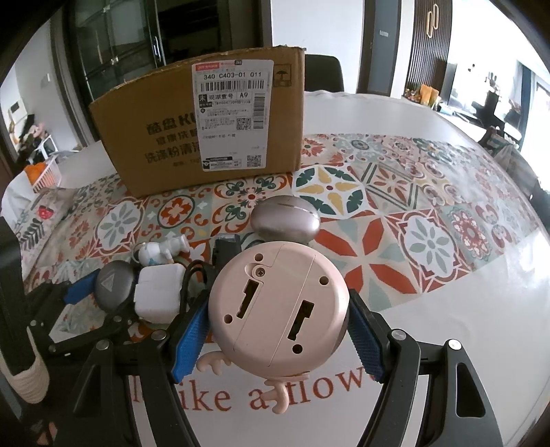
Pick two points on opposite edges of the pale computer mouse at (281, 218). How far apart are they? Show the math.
Physical span ≈ 6.1 cm
Edge pixels: (251, 216), (320, 221)
Span in the image = √((320 − 251)² + (221 − 216)²) = 69 px
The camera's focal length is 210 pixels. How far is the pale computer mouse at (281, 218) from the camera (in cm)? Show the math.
Distance from the camera = focal length × physical span / span in the image = 210 × 6.1 / 69 = 18.6 cm
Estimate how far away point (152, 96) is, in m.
0.15
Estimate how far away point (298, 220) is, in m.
0.18
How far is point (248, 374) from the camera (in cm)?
12.9
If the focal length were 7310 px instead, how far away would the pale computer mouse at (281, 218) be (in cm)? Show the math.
Distance from the camera = focal length × physical span / span in the image = 7310 × 6.1 / 69 = 646.2 cm
